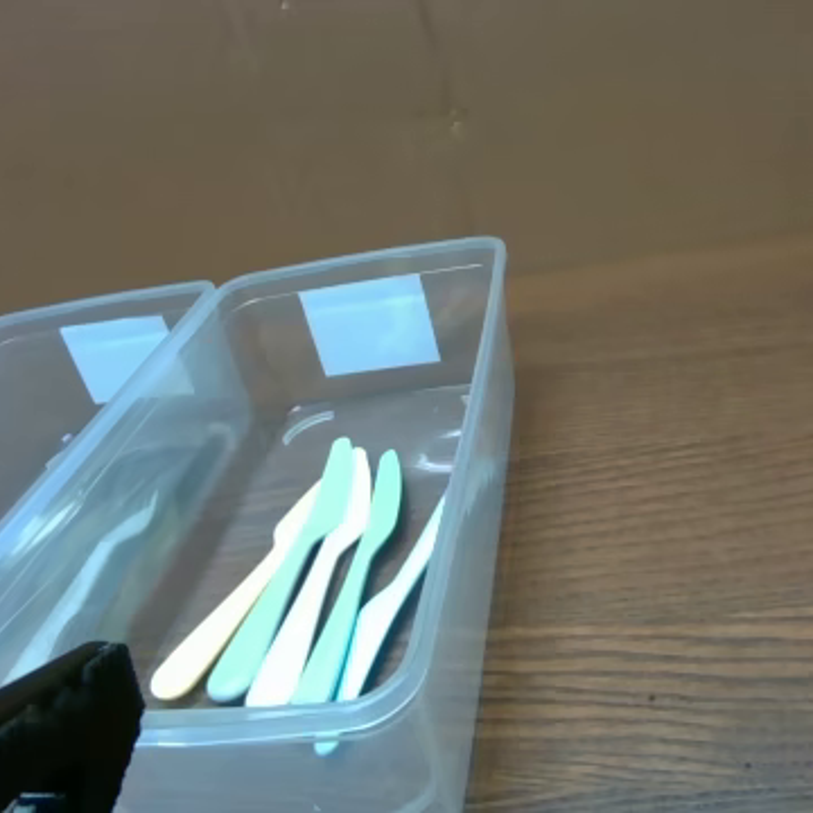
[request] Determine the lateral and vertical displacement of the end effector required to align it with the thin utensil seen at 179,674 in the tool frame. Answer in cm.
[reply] 13.7cm left, 17.9cm down.
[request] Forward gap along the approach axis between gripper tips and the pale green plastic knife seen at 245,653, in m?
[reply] Approximately 0.184m.
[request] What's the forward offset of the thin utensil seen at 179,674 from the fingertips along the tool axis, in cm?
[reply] Approximately 17.9cm.
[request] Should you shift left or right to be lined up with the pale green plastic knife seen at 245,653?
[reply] Left.
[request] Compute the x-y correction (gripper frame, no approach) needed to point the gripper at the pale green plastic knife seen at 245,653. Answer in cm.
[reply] 10.7cm left, 17.2cm down.
